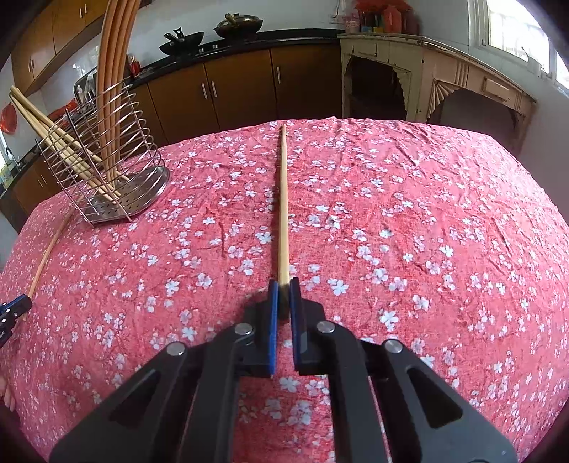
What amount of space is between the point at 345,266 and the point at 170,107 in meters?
1.408

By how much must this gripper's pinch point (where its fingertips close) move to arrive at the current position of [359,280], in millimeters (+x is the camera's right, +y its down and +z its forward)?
(47, -6, 1)

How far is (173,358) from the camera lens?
60mm

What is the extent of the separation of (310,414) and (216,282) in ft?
0.328

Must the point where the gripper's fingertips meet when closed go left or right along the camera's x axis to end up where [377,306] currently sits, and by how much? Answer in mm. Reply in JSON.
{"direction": "right", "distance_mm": 55}

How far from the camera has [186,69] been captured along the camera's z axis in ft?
2.932

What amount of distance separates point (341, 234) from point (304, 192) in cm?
5.5

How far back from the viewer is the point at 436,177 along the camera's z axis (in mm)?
196

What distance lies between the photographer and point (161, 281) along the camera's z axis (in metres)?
0.141

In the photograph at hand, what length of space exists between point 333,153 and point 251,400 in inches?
9.36

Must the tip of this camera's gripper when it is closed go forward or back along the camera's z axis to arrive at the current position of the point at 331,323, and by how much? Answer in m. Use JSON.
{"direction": "back", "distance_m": 0.048}

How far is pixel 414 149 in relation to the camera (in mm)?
234

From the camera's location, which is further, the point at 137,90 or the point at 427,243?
the point at 137,90

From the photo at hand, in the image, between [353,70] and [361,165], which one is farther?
[353,70]

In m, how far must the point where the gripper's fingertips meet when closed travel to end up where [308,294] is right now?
0.014

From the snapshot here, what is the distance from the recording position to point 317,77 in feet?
3.410

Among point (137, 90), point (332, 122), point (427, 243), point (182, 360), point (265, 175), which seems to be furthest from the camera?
point (137, 90)

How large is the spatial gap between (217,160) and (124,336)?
0.207 metres

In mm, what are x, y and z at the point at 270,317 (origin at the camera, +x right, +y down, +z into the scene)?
(-6, 36, 89)

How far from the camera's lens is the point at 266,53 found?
901 mm

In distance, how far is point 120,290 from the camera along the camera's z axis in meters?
0.137

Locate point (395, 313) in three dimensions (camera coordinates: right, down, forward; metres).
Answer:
(0.067, 0.049, 0.112)

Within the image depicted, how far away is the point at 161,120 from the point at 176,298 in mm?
1414

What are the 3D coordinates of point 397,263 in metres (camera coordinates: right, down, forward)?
(0.077, 0.021, 0.134)

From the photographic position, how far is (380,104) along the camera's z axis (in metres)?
0.842

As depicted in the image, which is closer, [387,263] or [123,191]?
[387,263]

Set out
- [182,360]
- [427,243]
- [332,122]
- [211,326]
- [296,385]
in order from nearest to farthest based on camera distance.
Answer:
1. [182,360]
2. [296,385]
3. [211,326]
4. [427,243]
5. [332,122]
